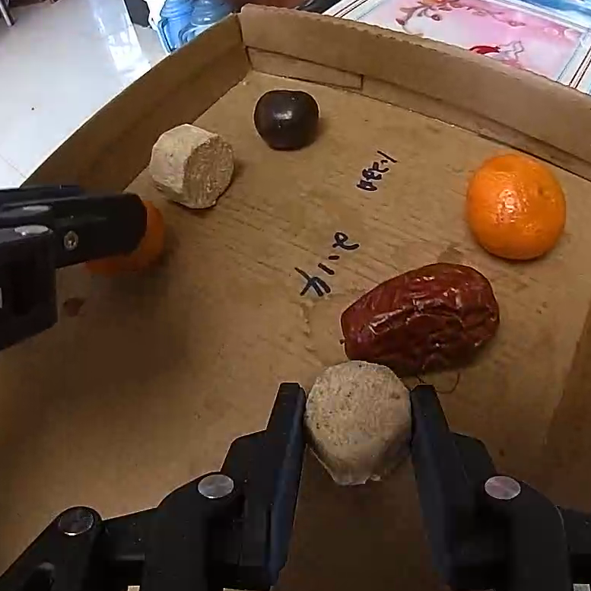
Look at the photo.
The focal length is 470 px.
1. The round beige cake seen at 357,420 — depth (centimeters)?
10.7 centimeters or so.
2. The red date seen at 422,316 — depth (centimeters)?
12.2 centimeters or so.
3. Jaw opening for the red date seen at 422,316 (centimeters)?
Around 3.0 centimeters across.
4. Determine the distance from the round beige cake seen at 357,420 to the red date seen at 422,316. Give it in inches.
It's about 1.3 inches.
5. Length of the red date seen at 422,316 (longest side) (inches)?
My estimate is 1.7 inches.
